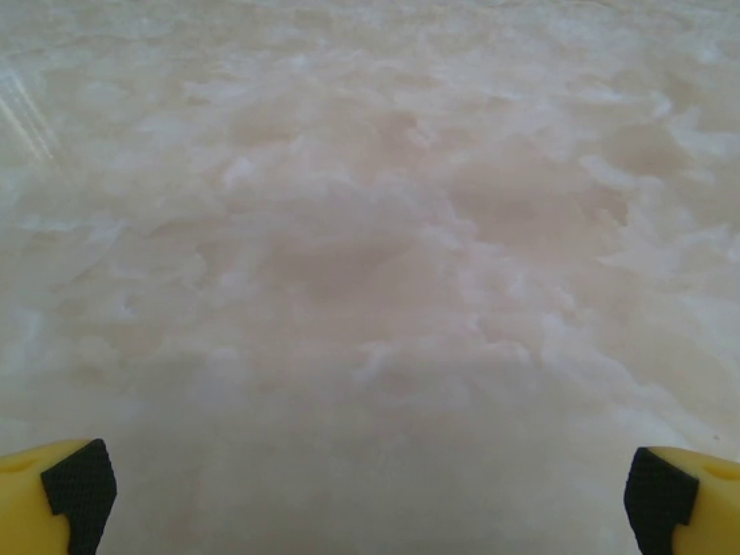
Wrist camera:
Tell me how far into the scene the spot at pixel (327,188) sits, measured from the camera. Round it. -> It's about 9 in away.
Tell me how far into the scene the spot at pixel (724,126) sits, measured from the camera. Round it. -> It's about 10 in away.
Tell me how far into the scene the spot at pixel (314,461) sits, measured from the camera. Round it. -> It's about 6 in away.
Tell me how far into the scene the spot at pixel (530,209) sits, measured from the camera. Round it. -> It's about 8 in away.
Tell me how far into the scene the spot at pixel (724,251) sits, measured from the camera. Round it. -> It's about 8 in away.
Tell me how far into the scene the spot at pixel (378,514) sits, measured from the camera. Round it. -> It's about 6 in away.
